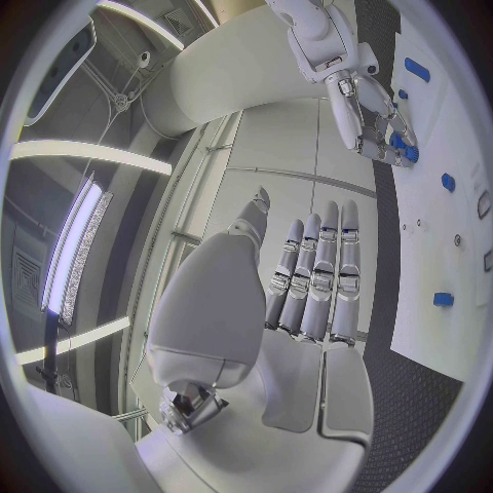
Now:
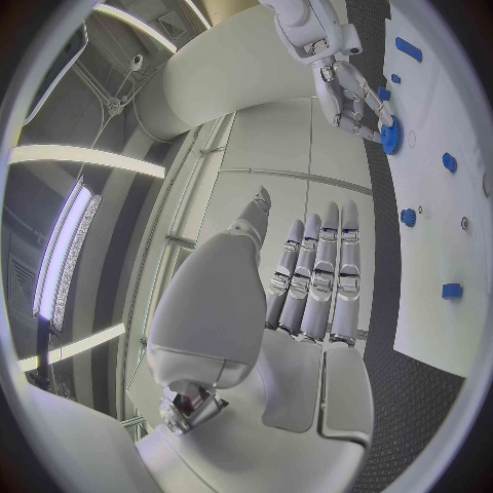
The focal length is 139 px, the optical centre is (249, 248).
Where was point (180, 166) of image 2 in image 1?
[186, 163]
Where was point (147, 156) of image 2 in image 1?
[153, 153]
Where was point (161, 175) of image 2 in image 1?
[168, 172]
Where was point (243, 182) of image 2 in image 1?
[249, 181]
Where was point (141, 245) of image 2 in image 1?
[147, 241]
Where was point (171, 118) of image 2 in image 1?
[178, 115]
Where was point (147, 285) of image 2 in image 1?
[152, 279]
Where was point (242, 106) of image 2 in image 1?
[249, 105]
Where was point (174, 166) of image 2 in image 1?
[180, 163]
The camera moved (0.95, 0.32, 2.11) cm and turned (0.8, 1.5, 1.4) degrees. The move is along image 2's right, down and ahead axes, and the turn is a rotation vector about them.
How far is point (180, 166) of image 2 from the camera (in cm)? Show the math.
Same point in image 1: (186, 163)
Lens distortion: too large to triangulate
Depth: about 176.7 cm
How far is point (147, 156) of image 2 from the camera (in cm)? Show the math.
Same point in image 1: (153, 153)
Lens distortion: too large to triangulate
Depth: about 144.7 cm
